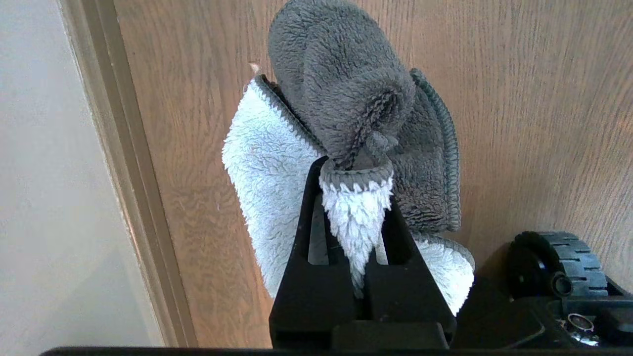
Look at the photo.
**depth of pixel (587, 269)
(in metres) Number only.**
0.382

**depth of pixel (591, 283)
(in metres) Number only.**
0.372

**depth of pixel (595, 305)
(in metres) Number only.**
0.340

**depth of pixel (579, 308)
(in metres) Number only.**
0.340

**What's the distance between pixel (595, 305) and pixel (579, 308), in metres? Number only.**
0.017

